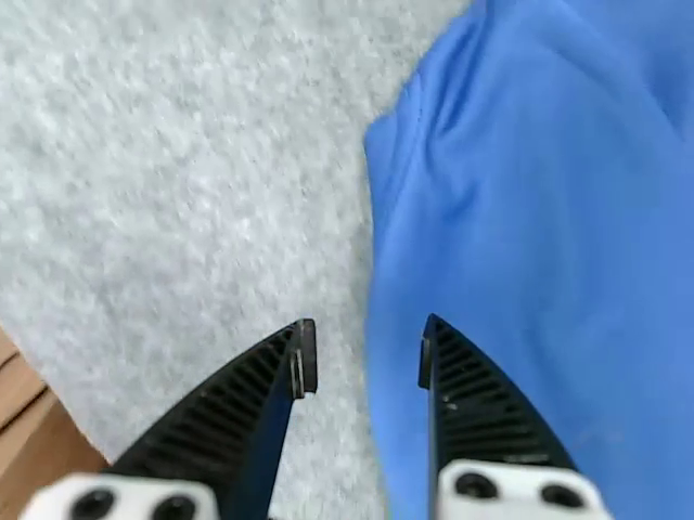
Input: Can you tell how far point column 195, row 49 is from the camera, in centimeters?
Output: Close to 16 centimeters.
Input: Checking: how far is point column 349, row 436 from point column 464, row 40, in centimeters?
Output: About 17 centimeters, straight-line.
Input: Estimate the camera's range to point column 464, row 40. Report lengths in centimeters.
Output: Around 15 centimeters.
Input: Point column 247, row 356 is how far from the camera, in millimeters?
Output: Maybe 115 millimeters.
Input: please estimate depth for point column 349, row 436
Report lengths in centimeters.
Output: Looks like 22 centimeters.
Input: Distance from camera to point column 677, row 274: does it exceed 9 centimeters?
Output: Yes
